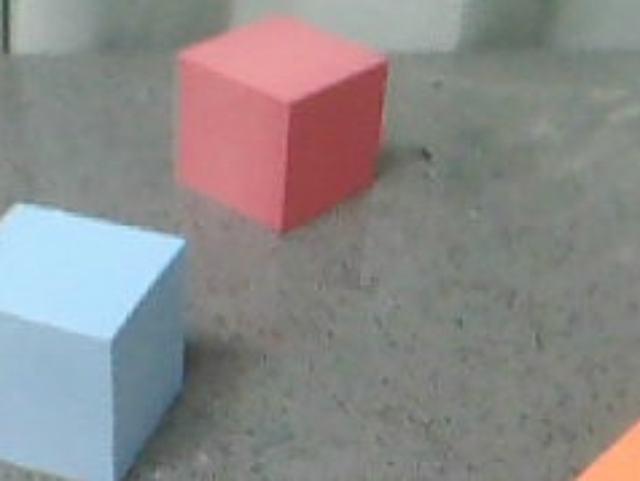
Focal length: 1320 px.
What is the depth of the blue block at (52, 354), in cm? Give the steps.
Actual span ≈ 8.1 cm
Endpoints: (27, 467), (83, 218)
Apparent span = √((83 - 27)² + (467 - 218)²) = 255 px
Distance from the camera = focal length × actual span / apparent span = 1320 × 8.1 / 255 = 41.9 cm
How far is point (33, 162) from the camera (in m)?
0.57
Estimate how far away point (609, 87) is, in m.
0.65
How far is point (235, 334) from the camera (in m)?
0.48
